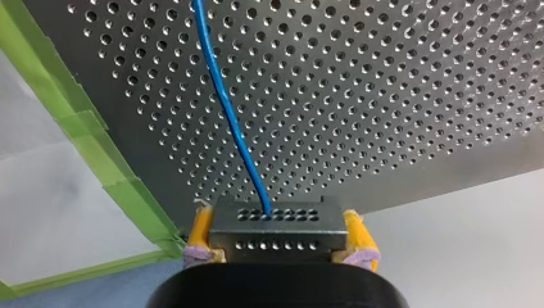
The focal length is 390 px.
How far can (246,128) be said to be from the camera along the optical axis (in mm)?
388

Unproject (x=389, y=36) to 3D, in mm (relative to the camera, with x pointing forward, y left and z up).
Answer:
(332, -99, 110)

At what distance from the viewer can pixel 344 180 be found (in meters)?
0.442

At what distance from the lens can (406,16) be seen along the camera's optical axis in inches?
12.64

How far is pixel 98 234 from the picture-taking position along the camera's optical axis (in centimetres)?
48.4

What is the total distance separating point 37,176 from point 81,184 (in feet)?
0.149

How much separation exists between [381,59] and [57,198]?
379 mm

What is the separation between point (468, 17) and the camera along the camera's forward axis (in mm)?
325

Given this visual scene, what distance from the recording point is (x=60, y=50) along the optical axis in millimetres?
324

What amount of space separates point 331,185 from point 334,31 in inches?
7.17

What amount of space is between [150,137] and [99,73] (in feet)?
0.254

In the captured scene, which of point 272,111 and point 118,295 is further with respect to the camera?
point 118,295

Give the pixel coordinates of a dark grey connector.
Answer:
[276,217]

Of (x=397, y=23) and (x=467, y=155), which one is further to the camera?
(x=467, y=155)

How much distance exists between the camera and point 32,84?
343 millimetres

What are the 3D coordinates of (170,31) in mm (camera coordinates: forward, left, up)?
(320, 86, 110)

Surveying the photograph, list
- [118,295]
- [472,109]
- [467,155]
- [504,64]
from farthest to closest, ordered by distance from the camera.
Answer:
[118,295] → [467,155] → [472,109] → [504,64]

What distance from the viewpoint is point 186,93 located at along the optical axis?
357mm
